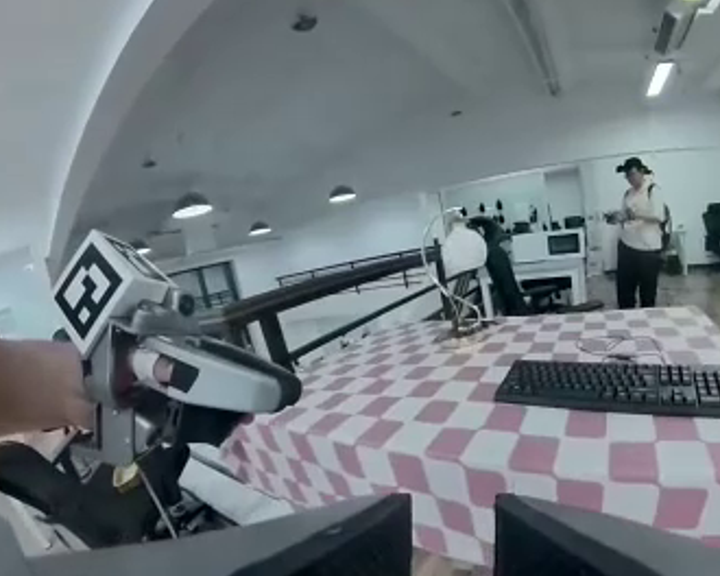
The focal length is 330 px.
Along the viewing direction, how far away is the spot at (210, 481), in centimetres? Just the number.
168.6
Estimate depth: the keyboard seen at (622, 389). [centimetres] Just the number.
40.9
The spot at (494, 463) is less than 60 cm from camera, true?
yes
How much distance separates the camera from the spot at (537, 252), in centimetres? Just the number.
254.3
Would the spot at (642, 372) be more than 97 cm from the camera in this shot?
no
